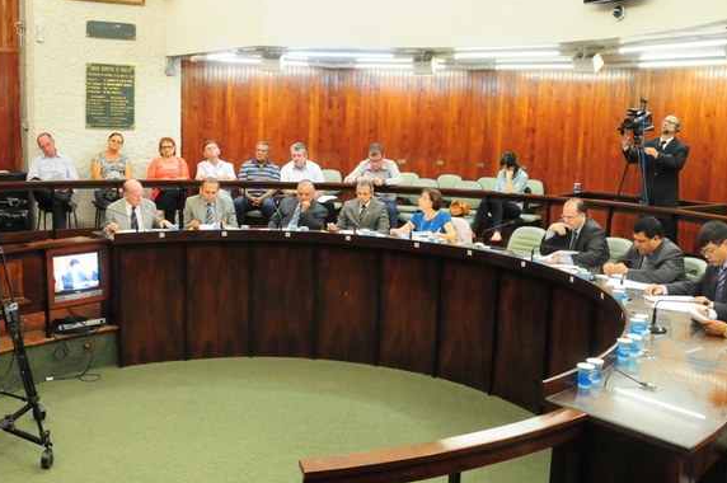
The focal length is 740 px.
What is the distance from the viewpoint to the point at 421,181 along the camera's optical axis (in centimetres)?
1000

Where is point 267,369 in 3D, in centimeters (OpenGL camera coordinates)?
(-82, -109, -636)

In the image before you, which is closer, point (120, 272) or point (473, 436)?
point (473, 436)

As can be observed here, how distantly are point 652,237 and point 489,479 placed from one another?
1.98 metres

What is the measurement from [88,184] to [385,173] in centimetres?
340

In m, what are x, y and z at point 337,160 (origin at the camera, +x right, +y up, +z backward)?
(-0.40, 1.25, -11.33)

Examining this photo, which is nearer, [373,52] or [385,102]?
[373,52]

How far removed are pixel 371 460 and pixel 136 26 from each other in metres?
8.13

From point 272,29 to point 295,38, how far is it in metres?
0.28

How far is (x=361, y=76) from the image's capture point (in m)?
11.2

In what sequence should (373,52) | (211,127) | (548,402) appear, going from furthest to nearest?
(211,127) → (373,52) → (548,402)

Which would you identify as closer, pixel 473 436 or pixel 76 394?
pixel 473 436

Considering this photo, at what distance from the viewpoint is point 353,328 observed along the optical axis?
6.58 meters

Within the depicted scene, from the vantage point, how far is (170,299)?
647 centimetres

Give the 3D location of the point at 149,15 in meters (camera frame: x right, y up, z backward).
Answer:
(-2.66, 2.80, -9.07)

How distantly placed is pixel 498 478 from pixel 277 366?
260cm

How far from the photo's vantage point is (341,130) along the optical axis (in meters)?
11.3

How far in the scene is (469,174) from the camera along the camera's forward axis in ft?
36.5

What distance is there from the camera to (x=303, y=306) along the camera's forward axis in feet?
21.9

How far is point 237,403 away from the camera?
553 centimetres

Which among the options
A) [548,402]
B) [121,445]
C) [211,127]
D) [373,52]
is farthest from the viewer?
[211,127]

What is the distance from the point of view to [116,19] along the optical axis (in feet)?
29.1

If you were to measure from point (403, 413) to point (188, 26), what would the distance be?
5775 millimetres
